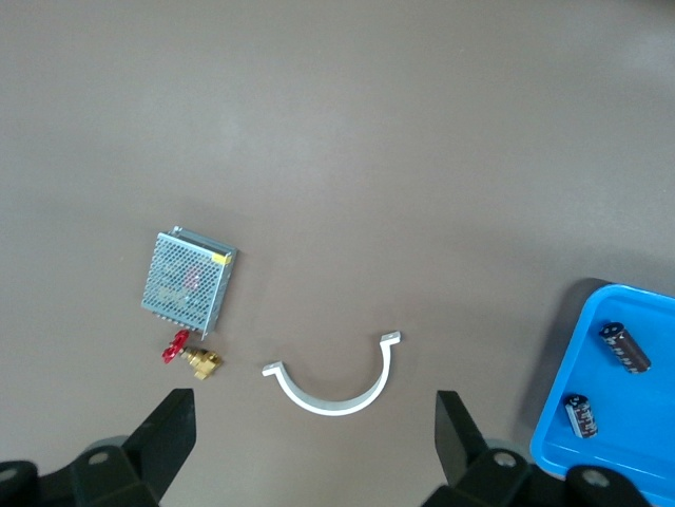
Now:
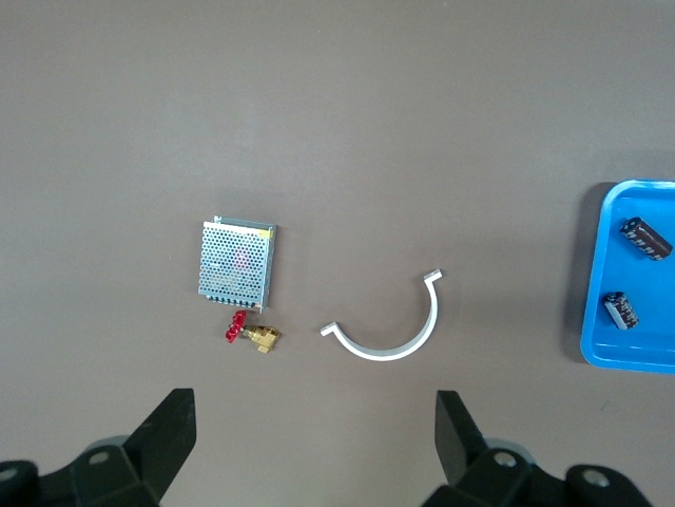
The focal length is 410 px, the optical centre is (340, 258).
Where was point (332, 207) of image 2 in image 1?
[299, 243]
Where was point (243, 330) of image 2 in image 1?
[182, 351]
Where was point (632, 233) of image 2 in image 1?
[611, 340]
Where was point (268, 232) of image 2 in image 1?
[224, 258]
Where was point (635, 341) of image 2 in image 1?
[589, 450]
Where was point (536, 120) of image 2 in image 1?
[534, 197]
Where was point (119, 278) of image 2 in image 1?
[64, 268]
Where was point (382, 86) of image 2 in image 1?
[377, 125]
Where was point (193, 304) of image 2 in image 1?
[135, 315]
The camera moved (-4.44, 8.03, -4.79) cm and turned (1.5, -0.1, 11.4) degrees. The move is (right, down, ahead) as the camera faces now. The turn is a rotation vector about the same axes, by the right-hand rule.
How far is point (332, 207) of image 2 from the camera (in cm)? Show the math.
Same point in image 1: (299, 243)
Lens distortion: small
Corrected for the turn = (299, 243) rotated by (-1.5, 0.1, -11.4) degrees = (299, 262)
Disparity in y = 262 - 207 = 55 px
Pixels from centre = 262 - 258 = 4 px
Depth = (focal length * move down - pixels from centre * move ahead) / disparity = (410 * 8.03 - 4 * (-4.79)) / 55 = (3292.3 - (-19.16)) / 55 = 3311.46 / 55 = 60.2 cm
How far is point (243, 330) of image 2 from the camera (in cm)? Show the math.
Same point in image 1: (182, 351)
Lens distortion: small
Corrected for the turn = (182, 351) rotated by (-1.5, 0.1, -11.4) degrees = (204, 392)
Disparity in y = 392 - 330 = 62 px
Pixels from centre = 392 - 258 = 134 px
Depth = (focal length * move down - pixels from centre * move ahead) / disparity = (410 * 8.03 - 134 * (-4.79)) / 62 = (3292.3 - (-641.86)) / 62 = 3934.16 / 62 = 63.5 cm
